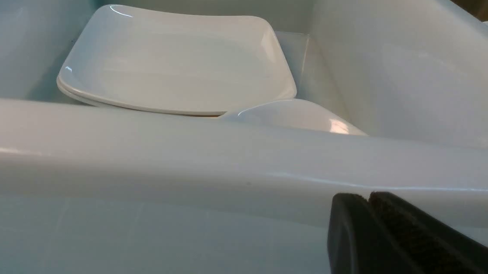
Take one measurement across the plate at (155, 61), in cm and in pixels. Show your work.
True span ≈ 23.6 cm
Edges: (69, 52), (289, 71)
Span in the image = √((289 − 69)² + (71 − 52)²) = 221 px
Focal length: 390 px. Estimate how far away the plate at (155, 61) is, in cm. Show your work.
Depth = focal length × true span ÷ span in the image = 390 × 23.6 ÷ 221 = 41.6 cm
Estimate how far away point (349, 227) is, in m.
0.098
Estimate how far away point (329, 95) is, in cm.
45.4
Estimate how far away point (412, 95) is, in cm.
30.9
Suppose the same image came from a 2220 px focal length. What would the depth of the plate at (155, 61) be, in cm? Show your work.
Depth = focal length × true span ÷ span in the image = 2220 × 23.6 ÷ 221 = 237.1 cm
